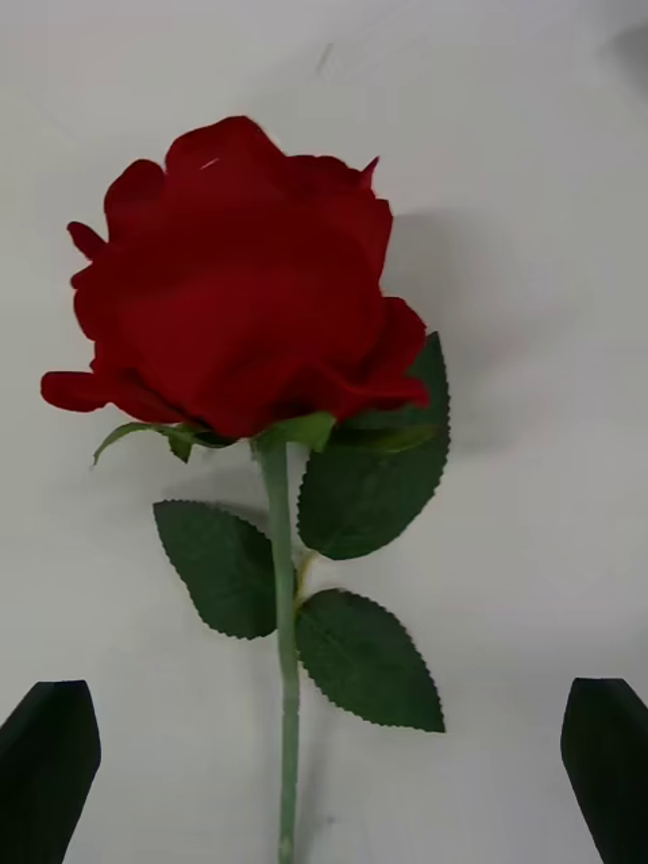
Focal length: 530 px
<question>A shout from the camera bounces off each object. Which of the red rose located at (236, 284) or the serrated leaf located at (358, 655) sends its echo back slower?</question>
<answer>The serrated leaf.</answer>
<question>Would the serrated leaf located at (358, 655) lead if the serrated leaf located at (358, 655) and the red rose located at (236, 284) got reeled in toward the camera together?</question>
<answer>No.</answer>
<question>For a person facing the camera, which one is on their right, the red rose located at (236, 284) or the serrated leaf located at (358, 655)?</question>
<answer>The red rose.</answer>
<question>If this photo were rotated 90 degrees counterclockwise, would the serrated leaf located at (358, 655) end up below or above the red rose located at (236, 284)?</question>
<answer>Above.</answer>
